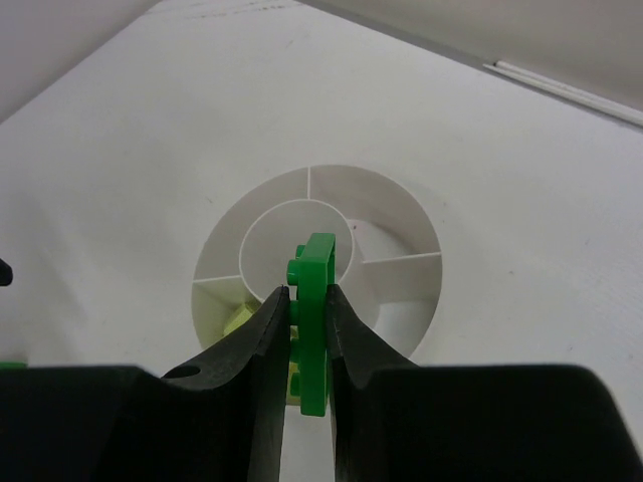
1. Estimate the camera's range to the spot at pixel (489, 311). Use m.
0.278 meters.
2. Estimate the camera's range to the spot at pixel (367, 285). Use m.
0.233 meters.
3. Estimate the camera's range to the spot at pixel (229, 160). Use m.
0.413 meters.
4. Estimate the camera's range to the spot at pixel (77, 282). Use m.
0.389 meters.
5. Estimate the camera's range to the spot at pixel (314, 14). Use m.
0.498 meters.
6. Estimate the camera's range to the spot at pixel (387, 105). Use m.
0.393 meters.
